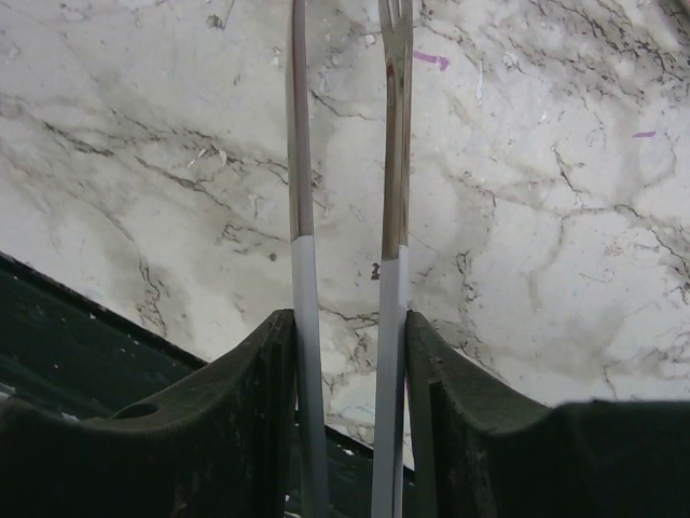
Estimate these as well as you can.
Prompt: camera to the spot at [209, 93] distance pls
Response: 21.5 cm

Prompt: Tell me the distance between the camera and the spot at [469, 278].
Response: 25.0 cm

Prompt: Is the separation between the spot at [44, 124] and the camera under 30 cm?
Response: yes

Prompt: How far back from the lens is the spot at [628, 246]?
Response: 25.0 cm

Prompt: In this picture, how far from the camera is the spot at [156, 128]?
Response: 21.8 cm

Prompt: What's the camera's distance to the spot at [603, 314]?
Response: 26.2 cm

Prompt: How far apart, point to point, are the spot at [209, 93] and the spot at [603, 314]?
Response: 24.1 cm

